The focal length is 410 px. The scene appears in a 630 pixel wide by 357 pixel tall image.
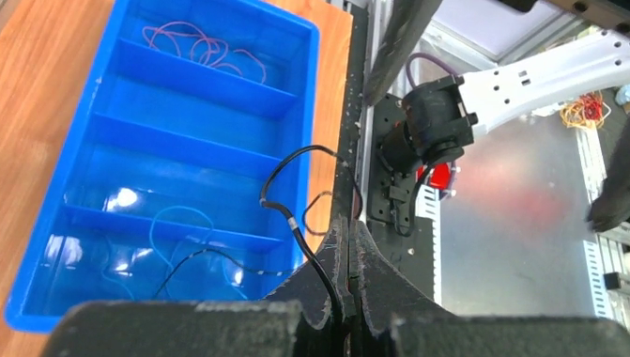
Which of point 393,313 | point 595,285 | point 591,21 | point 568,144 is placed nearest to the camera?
point 393,313

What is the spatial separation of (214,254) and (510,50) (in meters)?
0.670

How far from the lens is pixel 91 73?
0.344m

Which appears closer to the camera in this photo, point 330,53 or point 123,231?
point 123,231

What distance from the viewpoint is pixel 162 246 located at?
39.6 centimetres

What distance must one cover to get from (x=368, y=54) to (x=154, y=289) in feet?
1.482

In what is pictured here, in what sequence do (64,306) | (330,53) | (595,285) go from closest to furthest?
(64,306), (330,53), (595,285)

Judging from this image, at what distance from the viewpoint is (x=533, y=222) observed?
649 millimetres

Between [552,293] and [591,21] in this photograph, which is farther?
[552,293]

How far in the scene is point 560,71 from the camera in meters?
0.397

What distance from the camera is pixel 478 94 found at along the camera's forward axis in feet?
1.388

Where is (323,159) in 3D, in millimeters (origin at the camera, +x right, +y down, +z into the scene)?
(12, -25, 521)

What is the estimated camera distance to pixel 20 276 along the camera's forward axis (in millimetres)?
279

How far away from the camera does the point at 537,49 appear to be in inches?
28.11

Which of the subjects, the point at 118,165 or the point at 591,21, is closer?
the point at 591,21

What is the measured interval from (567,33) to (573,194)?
296 millimetres

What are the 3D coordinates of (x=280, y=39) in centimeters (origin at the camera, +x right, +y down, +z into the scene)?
(-4.1, -16.5, 49.1)

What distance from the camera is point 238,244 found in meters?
0.404

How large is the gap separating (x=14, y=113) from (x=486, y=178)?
0.606 metres

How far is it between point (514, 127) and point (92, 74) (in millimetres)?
662

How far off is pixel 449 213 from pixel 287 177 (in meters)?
0.275

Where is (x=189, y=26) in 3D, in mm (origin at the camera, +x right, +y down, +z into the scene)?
(-143, -174, 480)

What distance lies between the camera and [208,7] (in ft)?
1.488
